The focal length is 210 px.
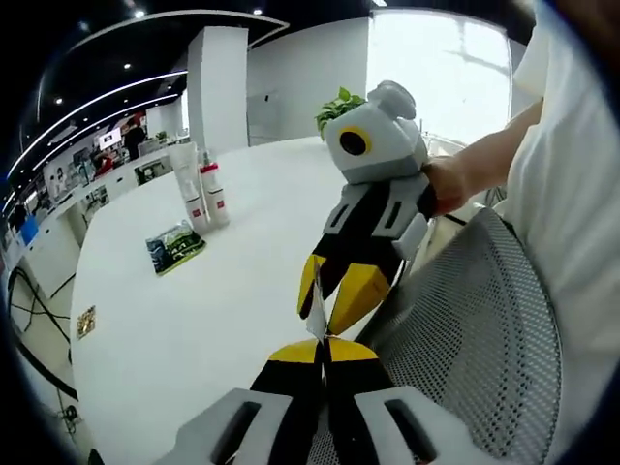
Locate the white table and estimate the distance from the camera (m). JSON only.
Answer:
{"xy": [194, 320], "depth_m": 0.213}

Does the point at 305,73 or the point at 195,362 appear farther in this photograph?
the point at 305,73

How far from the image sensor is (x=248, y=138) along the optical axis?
9.441ft

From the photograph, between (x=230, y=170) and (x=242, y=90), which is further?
(x=242, y=90)

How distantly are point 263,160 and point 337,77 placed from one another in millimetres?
2179

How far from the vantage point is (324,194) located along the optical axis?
53.4 centimetres

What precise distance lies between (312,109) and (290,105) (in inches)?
16.50

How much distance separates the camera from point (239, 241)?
0.35 m

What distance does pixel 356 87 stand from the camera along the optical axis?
197.6 centimetres

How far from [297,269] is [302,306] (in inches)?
6.39

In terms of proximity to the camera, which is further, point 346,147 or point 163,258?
point 163,258

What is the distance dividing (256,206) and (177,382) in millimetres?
400

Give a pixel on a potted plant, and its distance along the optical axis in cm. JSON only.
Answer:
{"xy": [340, 105], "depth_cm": 93.4}

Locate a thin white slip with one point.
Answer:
(315, 312)

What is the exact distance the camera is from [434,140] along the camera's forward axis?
1320mm

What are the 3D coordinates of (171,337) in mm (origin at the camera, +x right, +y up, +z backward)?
(-183, -116, -185)

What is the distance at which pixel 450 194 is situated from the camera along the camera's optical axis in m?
0.18

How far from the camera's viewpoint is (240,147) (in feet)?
8.51

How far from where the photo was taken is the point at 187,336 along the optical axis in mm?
192

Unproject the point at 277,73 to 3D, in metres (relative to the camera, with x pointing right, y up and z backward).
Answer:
(-0.658, 2.696, -2.337)
